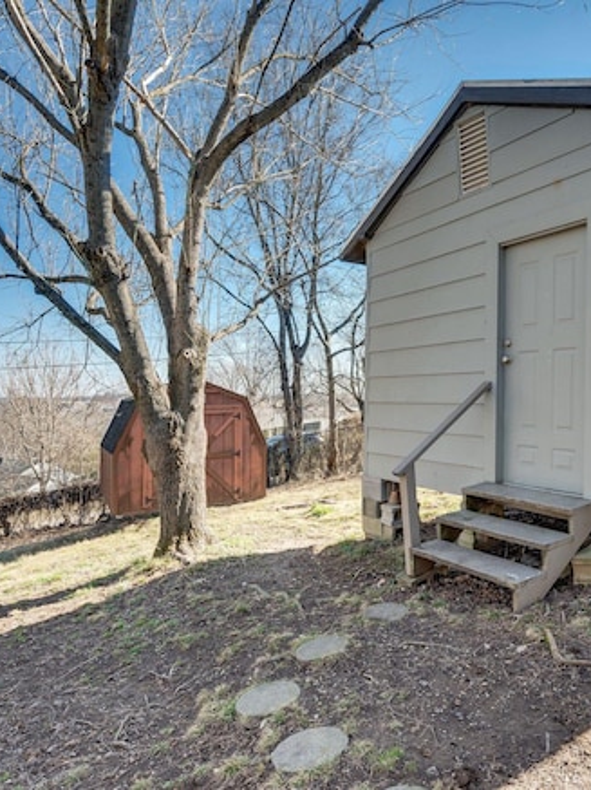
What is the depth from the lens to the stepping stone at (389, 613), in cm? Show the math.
Opposite edges: (364, 611), (408, 612)
True size parallel to the image plane ≈ 27.6 cm
Size in the image = sqrt((408 - 364)^2 + (612 - 611)^2) = 44 px
Focal length ≈ 520 px
Distance from the camera = focal length * true size / size in the image = 520 * 27.6 / 44 = 326.2 cm
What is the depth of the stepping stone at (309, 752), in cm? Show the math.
Opposite edges: (271, 762), (348, 736)
True size parallel to the image plane ≈ 32.5 cm
Size in the image = sqrt((348 - 271)^2 + (762 - 736)^2) = 81 px
Distance from the camera = focal length * true size / size in the image = 520 * 32.5 / 81 = 208.6 cm
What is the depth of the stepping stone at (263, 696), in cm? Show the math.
Opposite edges: (234, 708), (300, 689)
True size parallel to the image plane ≈ 32.9 cm
Size in the image = sqrt((300 - 234)^2 + (708 - 689)^2) = 69 px
Distance from the camera = focal length * true size / size in the image = 520 * 32.9 / 69 = 247.9 cm
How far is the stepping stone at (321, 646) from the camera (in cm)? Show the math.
Opposite edges: (294, 655), (348, 640)
True size parallel to the image plane ≈ 31.6 cm
Size in the image = sqrt((348 - 294)^2 + (655 - 640)^2) = 56 px
Distance from the camera = focal length * true size / size in the image = 520 * 31.6 / 56 = 293.4 cm
